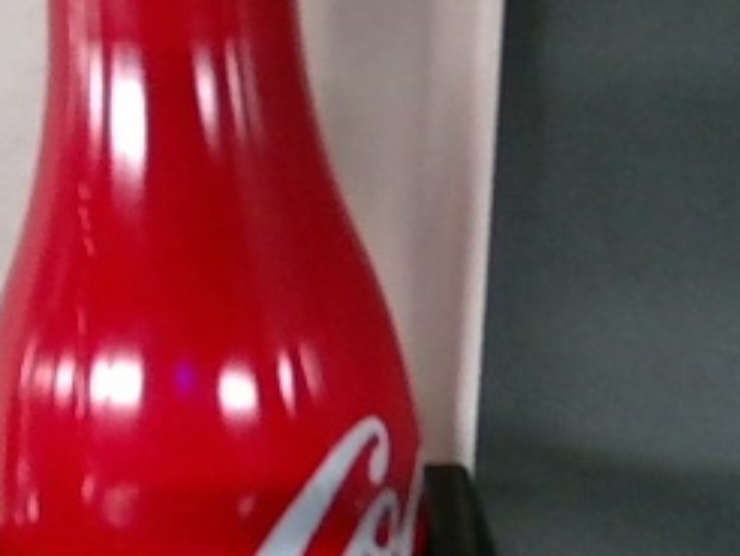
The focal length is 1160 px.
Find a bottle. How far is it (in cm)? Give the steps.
Pixel: (194, 473)
Endpoints: (4, 288), (377, 288)
Apparent size = 377 - 4 = 373 px
Real size ≈ 4.1 cm
Distance = focal length · real size / apparent size = 1160 · 4.1 / 373 = 12.8 cm
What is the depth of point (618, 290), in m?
0.177
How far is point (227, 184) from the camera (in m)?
0.121
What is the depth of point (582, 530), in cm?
18.0
